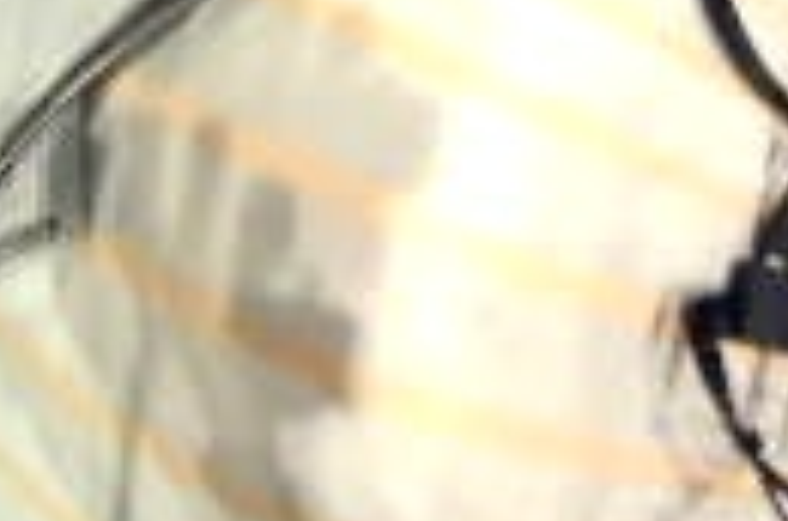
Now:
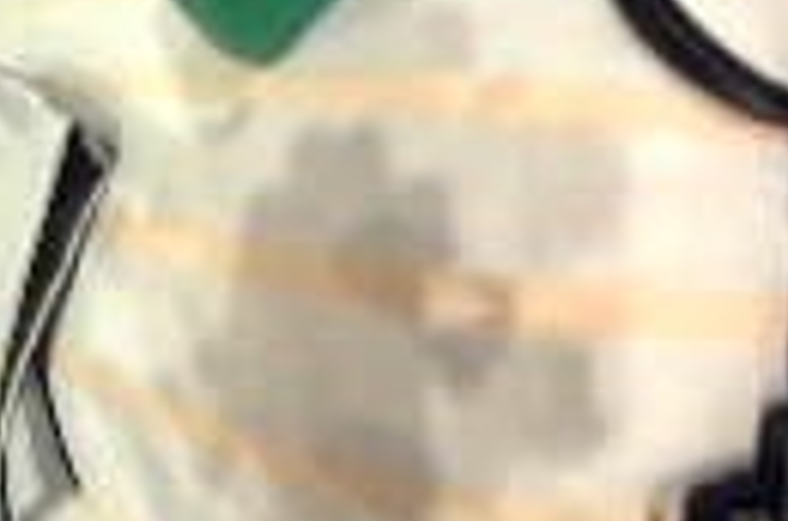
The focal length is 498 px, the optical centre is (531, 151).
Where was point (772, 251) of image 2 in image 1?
[750, 174]
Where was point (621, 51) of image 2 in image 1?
[695, 25]
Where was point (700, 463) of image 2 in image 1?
[689, 284]
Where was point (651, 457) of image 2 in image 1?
[661, 269]
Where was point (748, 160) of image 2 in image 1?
[749, 119]
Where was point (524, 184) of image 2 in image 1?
[623, 76]
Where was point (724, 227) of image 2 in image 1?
[726, 148]
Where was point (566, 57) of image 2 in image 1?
[663, 14]
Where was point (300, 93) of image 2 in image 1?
out of view
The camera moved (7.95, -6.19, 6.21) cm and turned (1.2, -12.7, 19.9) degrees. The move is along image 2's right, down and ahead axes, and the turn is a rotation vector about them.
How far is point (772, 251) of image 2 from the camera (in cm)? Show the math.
Same point in image 1: (750, 174)
Lens distortion: too large to triangulate
Depth by eye: about 14.2 cm
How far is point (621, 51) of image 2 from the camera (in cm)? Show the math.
Same point in image 1: (695, 25)
Lens distortion: too large to triangulate
Depth by eye: about 16.4 cm
